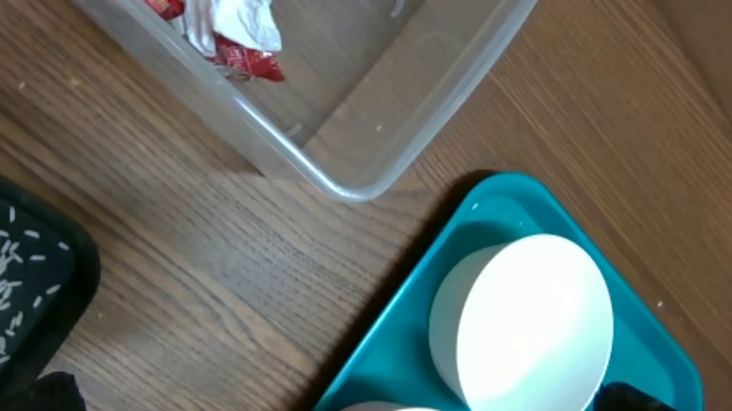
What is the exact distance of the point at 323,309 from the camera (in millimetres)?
300

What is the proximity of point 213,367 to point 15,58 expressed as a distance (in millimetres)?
172

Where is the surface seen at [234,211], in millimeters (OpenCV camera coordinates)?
(-69, 3, 275)

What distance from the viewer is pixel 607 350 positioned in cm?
33.4

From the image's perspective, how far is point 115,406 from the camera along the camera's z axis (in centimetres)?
24.9

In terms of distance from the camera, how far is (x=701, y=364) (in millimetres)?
468

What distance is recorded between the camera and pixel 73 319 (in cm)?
23.3

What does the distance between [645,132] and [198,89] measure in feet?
1.141

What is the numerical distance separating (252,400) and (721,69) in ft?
1.448

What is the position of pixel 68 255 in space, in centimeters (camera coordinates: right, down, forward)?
(-13.5, 2.3, 23.4)

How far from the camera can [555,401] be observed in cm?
32.8

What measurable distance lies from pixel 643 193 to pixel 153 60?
14.58 inches

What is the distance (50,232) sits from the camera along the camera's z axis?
230mm

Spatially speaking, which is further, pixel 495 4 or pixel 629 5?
pixel 629 5

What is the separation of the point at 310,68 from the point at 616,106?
248mm

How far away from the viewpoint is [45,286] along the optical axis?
22.9 centimetres

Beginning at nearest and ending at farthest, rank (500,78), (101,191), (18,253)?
(18,253), (101,191), (500,78)

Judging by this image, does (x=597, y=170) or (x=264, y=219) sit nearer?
(x=264, y=219)

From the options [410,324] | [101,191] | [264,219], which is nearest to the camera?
[101,191]

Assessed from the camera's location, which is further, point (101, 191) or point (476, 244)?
point (476, 244)

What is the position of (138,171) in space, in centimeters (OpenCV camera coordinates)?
(-11.0, -1.6, 25.2)

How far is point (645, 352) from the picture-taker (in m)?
0.428

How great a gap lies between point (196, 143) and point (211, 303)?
3.21 inches
